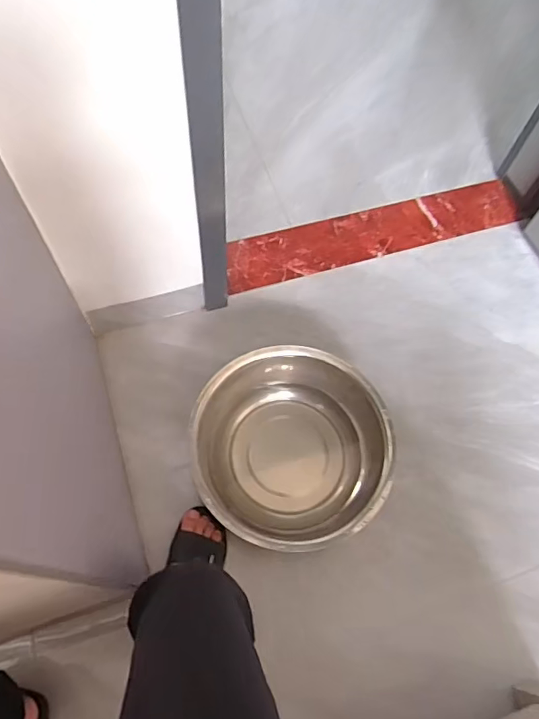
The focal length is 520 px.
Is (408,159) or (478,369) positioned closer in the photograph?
(478,369)

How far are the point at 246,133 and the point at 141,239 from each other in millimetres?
614

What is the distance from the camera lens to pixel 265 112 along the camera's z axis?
141.2cm

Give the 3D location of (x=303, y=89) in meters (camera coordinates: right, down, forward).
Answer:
(0.096, -0.761, 1.467)

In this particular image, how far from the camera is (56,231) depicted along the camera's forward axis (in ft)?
2.902

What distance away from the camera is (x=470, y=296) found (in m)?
1.223

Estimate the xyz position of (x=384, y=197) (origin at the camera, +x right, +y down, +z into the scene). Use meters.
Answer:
(0.295, -0.414, 1.330)

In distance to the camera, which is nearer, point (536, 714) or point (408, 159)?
point (536, 714)

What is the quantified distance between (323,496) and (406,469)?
8.45 inches

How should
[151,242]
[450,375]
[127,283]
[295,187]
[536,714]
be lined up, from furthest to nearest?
[295,187] > [450,375] > [127,283] > [151,242] > [536,714]

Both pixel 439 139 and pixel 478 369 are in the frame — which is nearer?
pixel 478 369

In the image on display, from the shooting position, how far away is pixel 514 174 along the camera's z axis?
4.269 ft

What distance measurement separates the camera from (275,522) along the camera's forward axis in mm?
970

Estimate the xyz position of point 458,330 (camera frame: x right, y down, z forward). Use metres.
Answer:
(0.432, -0.066, 1.192)

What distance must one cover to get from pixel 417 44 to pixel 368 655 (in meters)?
1.654

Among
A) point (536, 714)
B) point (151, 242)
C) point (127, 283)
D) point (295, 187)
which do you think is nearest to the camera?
point (536, 714)

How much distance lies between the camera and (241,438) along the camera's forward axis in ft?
3.400

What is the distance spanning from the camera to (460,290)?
122.8 cm

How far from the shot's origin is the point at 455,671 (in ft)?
3.110

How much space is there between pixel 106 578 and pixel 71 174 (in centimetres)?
63.1

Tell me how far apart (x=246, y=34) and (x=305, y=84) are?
11.21 inches

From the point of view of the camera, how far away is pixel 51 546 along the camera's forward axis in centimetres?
78.3

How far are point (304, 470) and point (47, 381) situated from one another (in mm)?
523
